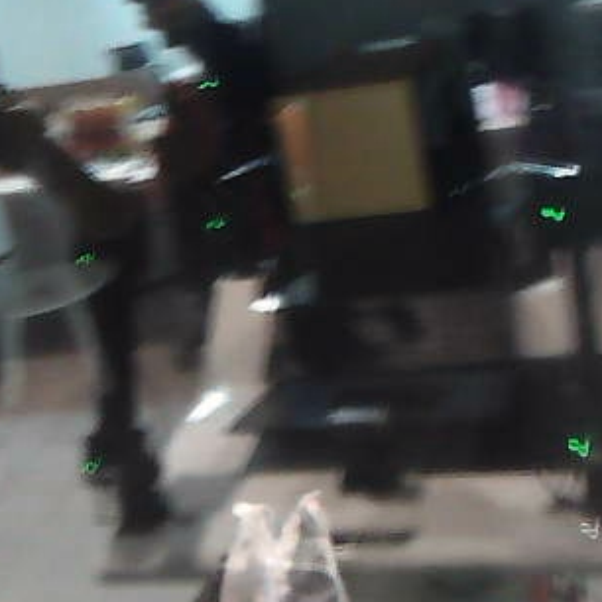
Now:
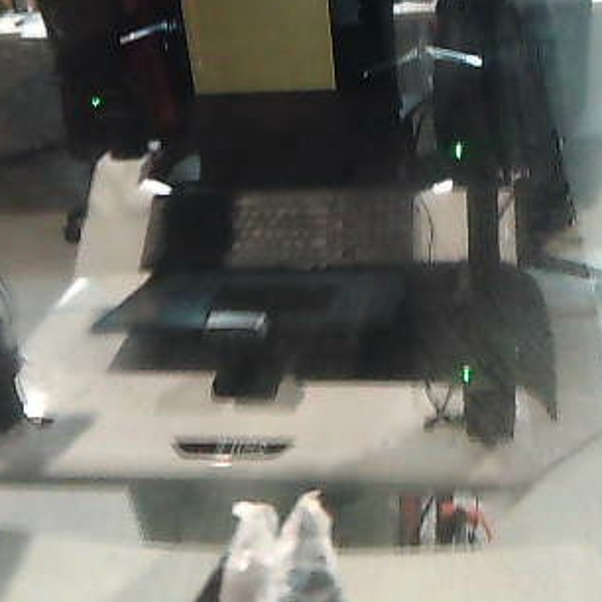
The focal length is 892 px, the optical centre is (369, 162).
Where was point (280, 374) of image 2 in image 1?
[403, 468]
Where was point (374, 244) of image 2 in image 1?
[482, 345]
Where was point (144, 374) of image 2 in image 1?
[277, 474]
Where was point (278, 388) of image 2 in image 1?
[402, 481]
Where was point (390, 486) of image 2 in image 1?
[515, 571]
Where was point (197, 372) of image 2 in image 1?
[326, 470]
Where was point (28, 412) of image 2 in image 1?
[173, 512]
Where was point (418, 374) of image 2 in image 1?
[533, 465]
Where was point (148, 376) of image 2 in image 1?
[281, 476]
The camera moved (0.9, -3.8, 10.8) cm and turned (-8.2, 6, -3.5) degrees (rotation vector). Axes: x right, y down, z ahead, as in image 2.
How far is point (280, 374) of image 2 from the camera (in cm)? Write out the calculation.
Match in image 1: (403, 468)
Lens distortion: small
With the camera's turn undone = (403, 468) rotated by (8.2, -6, 3.5) degrees = (296, 330)
Disparity in y = 330 − 374 = -44 px
Pixels from centre = 330 − 162 = 168 px
Depth = (focal length × move down − pixels from centre × move ahead) / disparity = (892 × (-3.8) − 168 × 10.8) / (-44) = (-3389.6 − 1814.4) / (-44) = -5204 / (-44) = 118.3 cm
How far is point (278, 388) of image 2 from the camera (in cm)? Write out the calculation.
Match in image 1: (402, 481)
Lens distortion: small
With the camera's turn undone = (402, 481) rotated by (8.2, -6, 3.5) degrees = (294, 342)
Disparity in y = 342 − 388 = -46 px
Pixels from centre = 342 − 162 = 180 px
Depth = (focal length × move down − pixels from centre × move ahead) / disparity = (892 × (-3.8) − 180 × 10.8) / (-46) = (-3389.6 − 1944) / (-46) = -5333.6 / (-46) = 115.9 cm
